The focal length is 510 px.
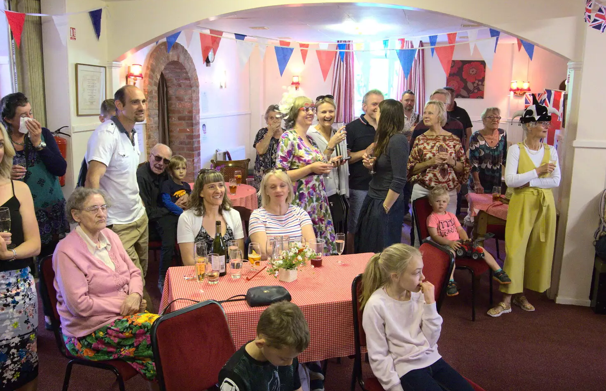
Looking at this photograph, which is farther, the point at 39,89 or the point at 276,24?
the point at 276,24

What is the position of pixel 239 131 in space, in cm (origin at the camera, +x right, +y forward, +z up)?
(-136, 1084, 136)

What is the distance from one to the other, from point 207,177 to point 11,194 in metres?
1.10

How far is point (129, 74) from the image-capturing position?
6313mm

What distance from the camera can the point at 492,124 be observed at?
5545mm

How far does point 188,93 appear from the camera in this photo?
8139mm

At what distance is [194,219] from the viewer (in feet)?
10.4

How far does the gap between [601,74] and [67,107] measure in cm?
464

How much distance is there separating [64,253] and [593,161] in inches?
160

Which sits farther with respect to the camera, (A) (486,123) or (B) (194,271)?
(A) (486,123)

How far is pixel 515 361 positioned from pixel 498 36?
14.1ft

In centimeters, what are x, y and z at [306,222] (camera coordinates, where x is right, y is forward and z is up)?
(2, 328, -18)

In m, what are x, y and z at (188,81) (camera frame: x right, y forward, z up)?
(-1.84, 8.12, 1.83)

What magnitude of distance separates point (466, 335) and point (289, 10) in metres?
4.37

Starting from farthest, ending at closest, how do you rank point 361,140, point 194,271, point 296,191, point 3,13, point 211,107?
point 211,107 > point 3,13 > point 361,140 > point 296,191 > point 194,271

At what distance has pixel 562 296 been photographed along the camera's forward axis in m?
4.49

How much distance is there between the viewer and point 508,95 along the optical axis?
35.5ft

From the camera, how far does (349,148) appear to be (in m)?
4.58

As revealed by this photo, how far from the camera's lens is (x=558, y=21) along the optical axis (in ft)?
13.9

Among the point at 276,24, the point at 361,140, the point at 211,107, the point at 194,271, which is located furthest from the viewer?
the point at 211,107

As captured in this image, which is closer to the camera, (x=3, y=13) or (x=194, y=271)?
(x=194, y=271)

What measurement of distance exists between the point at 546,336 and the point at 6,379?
3555 mm

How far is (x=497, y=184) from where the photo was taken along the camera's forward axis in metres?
5.53
